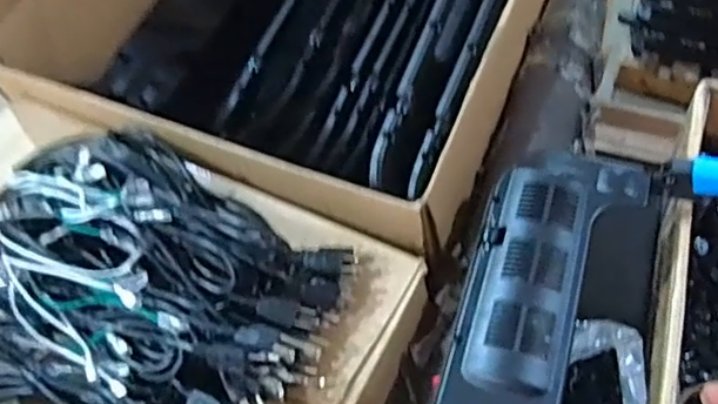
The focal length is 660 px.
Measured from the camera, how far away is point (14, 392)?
70.0cm

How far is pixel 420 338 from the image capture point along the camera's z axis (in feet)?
2.310

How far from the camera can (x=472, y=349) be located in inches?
24.62

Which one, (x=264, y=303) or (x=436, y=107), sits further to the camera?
(x=436, y=107)

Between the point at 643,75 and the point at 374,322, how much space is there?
5.006 ft

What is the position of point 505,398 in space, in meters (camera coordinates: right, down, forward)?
(0.139, 0.183, 0.602)

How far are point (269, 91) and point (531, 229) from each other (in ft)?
1.188

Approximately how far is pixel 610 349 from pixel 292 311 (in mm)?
333

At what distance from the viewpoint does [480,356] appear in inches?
24.42

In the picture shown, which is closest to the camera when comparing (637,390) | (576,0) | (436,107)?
(637,390)

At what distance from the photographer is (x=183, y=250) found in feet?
2.163

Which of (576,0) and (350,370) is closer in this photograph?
(350,370)

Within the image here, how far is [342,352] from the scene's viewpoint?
0.654 m

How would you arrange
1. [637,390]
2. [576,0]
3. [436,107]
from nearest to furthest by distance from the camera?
[637,390] → [436,107] → [576,0]

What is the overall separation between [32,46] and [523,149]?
25.25 inches

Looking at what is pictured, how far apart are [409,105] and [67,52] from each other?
51.4 centimetres

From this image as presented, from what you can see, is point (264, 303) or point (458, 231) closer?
point (264, 303)

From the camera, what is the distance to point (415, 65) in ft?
2.577

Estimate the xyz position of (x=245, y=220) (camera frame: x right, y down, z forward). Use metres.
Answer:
(-0.107, 0.018, 0.713)

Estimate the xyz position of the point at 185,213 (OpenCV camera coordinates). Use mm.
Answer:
(-156, 10, 682)

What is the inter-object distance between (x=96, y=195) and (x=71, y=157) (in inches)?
2.85

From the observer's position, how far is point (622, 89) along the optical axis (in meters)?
1.899

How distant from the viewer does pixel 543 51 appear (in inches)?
33.93
